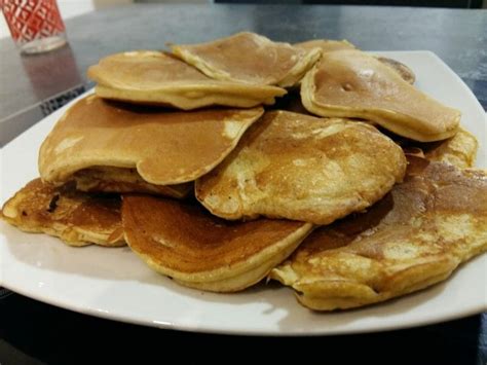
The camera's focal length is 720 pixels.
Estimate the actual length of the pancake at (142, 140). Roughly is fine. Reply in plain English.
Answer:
Looks like 110 mm.
